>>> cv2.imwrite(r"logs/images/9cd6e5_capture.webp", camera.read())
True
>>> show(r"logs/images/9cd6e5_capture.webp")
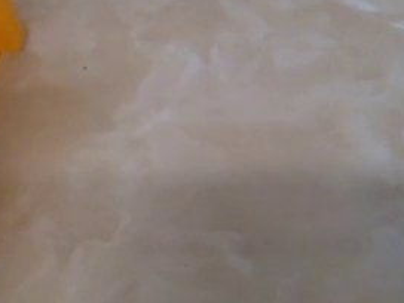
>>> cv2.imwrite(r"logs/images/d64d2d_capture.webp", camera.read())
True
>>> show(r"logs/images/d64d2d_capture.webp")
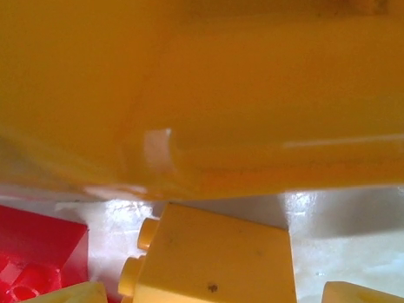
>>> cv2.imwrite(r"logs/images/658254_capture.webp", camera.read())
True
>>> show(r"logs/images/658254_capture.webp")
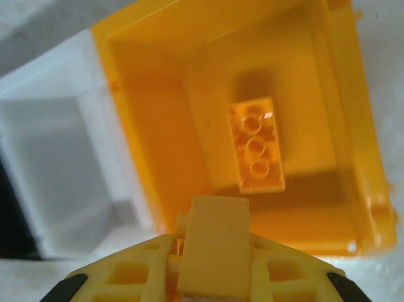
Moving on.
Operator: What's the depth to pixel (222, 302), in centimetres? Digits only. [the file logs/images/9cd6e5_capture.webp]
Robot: 18
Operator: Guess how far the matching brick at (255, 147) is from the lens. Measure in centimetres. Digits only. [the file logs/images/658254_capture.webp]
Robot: 17
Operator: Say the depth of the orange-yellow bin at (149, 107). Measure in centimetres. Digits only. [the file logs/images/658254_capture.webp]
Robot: 15
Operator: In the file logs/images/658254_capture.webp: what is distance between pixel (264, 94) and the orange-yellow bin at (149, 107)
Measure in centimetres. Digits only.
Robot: 8
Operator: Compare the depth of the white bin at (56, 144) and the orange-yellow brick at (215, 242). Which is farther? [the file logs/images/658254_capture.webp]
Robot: white bin
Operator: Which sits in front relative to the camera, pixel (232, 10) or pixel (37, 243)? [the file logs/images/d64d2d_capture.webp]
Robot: pixel (232, 10)
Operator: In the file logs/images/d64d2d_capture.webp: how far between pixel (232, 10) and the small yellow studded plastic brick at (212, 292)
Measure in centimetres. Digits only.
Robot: 6
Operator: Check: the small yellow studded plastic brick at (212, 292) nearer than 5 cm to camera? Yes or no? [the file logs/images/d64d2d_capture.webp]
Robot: no
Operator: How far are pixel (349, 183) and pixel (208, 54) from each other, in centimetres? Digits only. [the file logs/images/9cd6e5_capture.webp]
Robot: 8
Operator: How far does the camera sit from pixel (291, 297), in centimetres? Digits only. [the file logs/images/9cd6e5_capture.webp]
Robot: 18
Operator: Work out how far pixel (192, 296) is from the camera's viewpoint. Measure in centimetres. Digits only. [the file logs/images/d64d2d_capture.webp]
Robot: 8
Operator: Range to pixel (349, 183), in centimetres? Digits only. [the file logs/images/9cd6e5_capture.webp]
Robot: 20
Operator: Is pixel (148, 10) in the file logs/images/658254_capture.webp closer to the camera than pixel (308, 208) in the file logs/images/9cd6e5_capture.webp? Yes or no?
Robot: yes
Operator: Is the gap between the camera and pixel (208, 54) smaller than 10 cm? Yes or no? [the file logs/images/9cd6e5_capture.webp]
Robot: no
